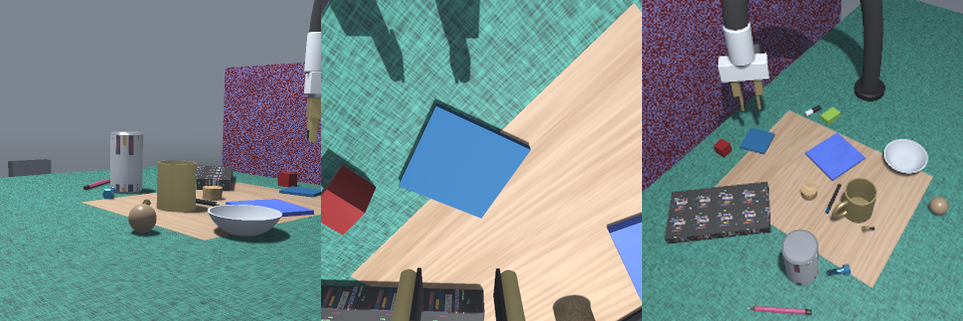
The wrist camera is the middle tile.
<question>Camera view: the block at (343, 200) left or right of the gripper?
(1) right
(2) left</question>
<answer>(2)</answer>
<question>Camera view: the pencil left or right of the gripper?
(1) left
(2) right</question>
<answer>(2)</answer>
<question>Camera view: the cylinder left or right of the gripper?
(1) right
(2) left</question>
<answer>(1)</answer>
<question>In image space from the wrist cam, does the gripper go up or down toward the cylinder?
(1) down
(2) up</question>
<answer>(1)</answer>
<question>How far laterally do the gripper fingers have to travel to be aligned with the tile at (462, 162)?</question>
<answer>Right 2 millimeters.</answer>
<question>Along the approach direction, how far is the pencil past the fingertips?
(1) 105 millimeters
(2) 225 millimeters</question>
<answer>(1)</answer>
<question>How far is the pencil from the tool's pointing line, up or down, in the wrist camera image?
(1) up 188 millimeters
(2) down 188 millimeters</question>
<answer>(2)</answer>
